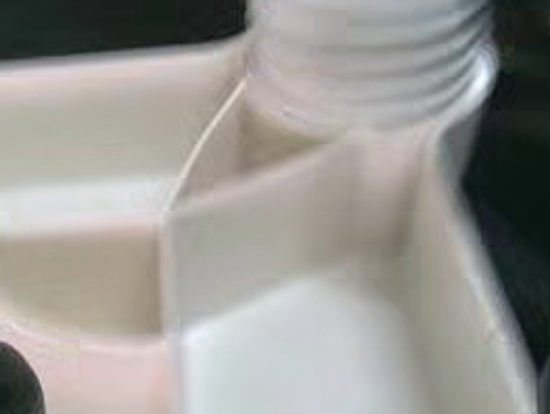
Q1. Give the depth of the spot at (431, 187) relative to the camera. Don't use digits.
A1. six inches

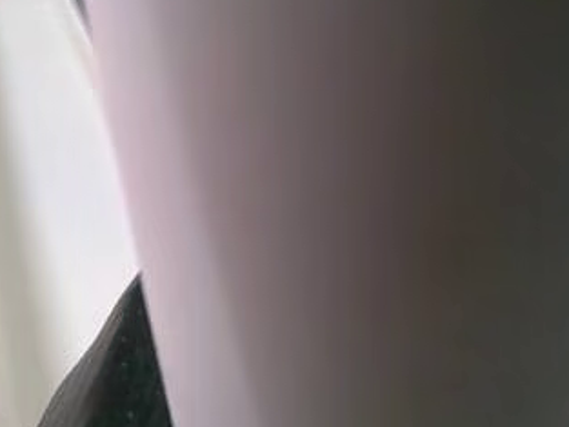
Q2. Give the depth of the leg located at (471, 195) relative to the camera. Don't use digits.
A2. two inches

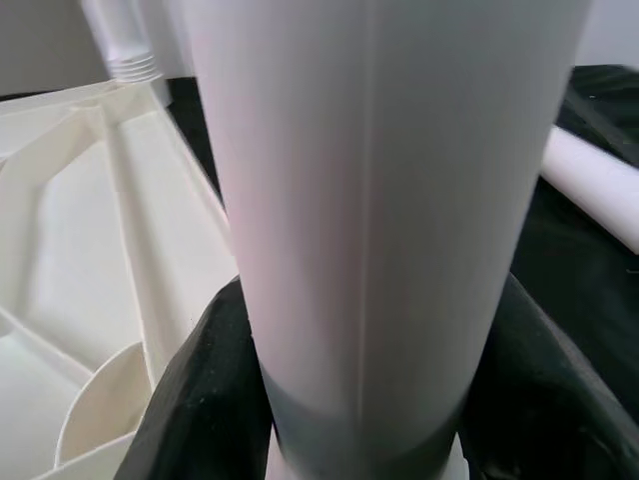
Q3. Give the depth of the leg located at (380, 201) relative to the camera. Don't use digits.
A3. two inches

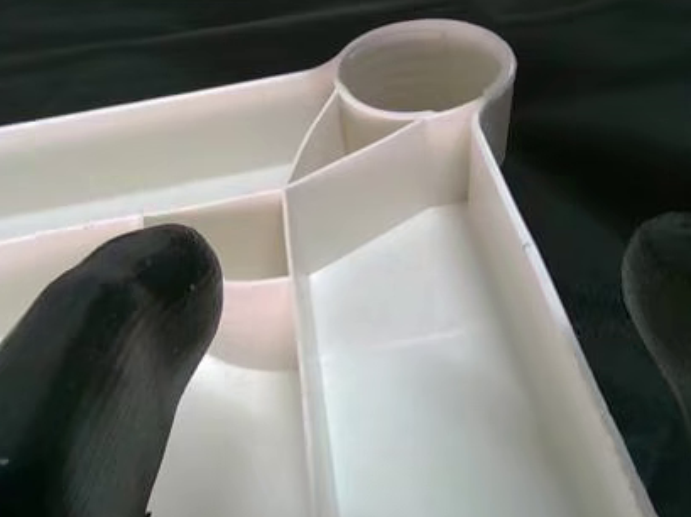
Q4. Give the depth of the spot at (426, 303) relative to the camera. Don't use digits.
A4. eight inches

